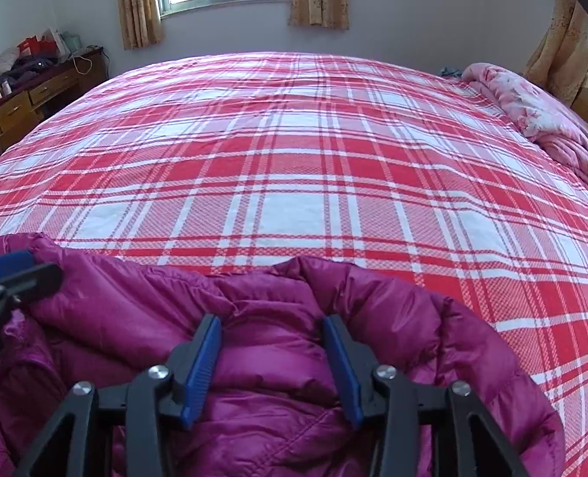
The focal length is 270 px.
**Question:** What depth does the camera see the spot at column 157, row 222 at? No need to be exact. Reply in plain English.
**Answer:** The range from the camera to the spot at column 157, row 222 is 18 cm.

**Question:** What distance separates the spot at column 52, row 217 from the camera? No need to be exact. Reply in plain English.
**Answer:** The spot at column 52, row 217 is at a depth of 18 cm.

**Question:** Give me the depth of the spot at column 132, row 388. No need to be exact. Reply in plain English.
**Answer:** In this image, the depth of the spot at column 132, row 388 is roughly 6 cm.

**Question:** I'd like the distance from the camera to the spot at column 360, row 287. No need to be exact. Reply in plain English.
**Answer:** The spot at column 360, row 287 lies at roughly 12 cm from the camera.

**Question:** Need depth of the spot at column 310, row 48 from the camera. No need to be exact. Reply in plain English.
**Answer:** Looking through the camera, the spot at column 310, row 48 is about 142 cm away.

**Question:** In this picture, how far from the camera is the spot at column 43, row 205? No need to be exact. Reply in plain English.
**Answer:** From the viewpoint of this photo, the spot at column 43, row 205 is 20 cm away.

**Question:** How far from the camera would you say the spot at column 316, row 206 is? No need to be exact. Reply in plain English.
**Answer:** The spot at column 316, row 206 lies at roughly 19 cm from the camera.

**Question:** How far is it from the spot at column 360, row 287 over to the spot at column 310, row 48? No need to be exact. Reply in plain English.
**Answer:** From the spot at column 360, row 287 to the spot at column 310, row 48 it is 182 cm.

